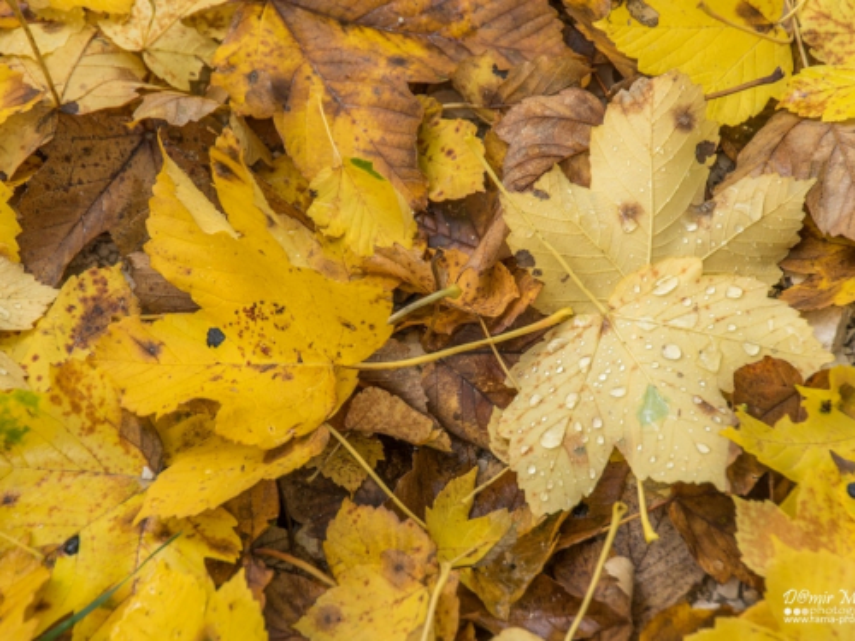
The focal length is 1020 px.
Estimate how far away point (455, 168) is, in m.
0.405
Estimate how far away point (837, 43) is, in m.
0.389
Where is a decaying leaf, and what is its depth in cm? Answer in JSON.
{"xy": [240, 317], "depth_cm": 35.9}
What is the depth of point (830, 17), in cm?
39.1
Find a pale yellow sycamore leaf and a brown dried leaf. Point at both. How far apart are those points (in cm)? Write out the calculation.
Pale yellow sycamore leaf: pixel (645, 382), depth ~ 34.6 cm
Brown dried leaf: pixel (546, 134), depth ~ 39.8 cm
Difference across the image ~ 9.7 cm
Depth difference = 39.8 - 34.6 = 5.2 cm
Straight-line distance = sqrt(difference across the image**2 + depth difference**2) = sqrt(9.7**2 + 5.2**2) = 11.0 cm
